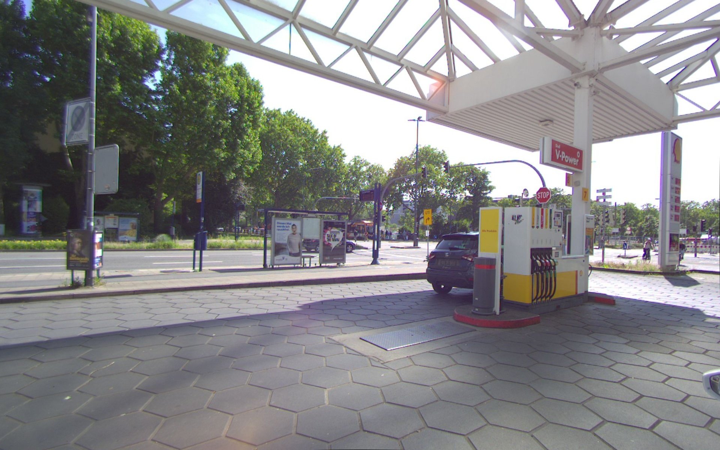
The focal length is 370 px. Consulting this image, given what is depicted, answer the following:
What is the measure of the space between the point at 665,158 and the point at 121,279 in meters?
21.4

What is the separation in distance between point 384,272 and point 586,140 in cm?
655

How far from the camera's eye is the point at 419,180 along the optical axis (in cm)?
6980

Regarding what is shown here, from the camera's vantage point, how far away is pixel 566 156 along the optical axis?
7.85 metres

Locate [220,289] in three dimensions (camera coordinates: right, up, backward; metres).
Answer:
(-3.21, -1.34, -8.32)

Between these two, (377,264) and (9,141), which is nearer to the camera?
(377,264)

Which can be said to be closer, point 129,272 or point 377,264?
point 129,272

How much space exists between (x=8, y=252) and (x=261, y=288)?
53.2ft

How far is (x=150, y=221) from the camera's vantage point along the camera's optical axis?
41.5 metres

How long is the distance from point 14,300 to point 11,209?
38.3 m

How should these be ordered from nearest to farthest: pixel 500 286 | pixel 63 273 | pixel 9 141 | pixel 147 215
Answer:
pixel 500 286 → pixel 63 273 → pixel 9 141 → pixel 147 215

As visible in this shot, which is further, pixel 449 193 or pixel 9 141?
pixel 449 193

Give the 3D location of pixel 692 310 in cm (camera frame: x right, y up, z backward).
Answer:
(668, -161, -749)

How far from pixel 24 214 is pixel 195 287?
32.9 m

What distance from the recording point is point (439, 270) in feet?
27.9

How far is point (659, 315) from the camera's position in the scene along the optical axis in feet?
22.5

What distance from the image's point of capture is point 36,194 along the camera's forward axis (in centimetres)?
3092

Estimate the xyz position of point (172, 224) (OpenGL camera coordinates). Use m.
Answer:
(-16.32, 0.24, -31.62)

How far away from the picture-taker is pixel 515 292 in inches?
266

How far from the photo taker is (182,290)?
7.89 meters

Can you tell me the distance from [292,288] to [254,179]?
49.9 metres

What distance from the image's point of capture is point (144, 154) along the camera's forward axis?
35162 millimetres

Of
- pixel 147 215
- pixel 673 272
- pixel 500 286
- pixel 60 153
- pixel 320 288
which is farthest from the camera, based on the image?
pixel 147 215
